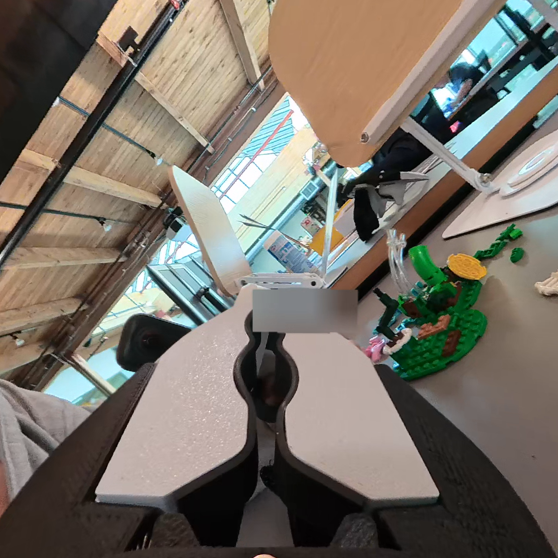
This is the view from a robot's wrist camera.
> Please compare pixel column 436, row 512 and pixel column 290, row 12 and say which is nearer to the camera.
pixel column 436, row 512
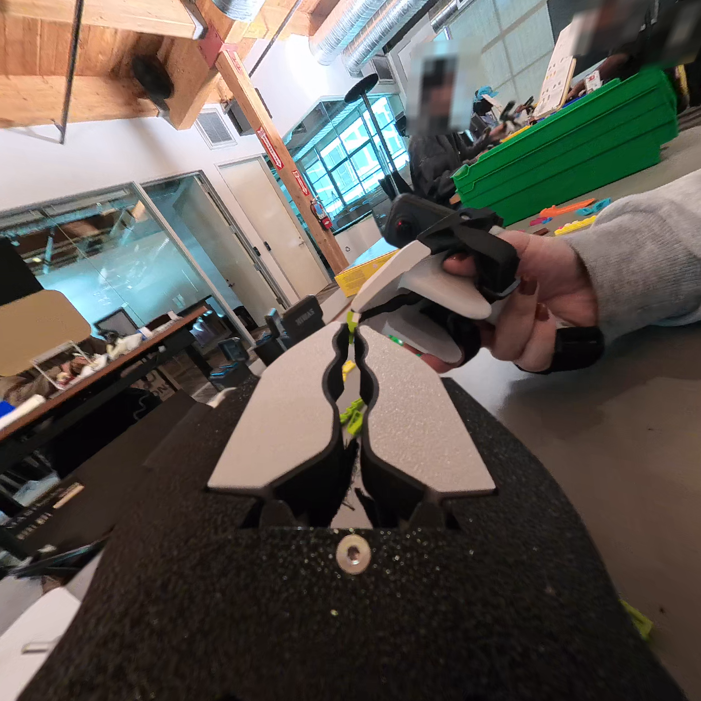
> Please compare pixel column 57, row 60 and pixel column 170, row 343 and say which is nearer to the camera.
pixel column 170, row 343
